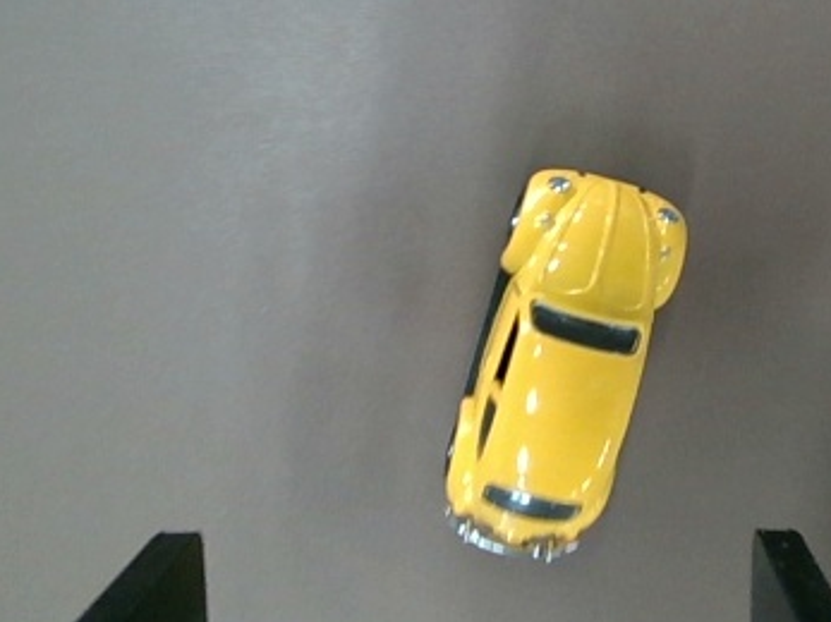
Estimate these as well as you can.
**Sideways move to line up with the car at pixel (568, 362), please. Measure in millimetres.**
For the car at pixel (568, 362): 17 mm right.

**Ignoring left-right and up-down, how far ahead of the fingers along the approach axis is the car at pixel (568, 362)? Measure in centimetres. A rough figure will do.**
6 cm more.

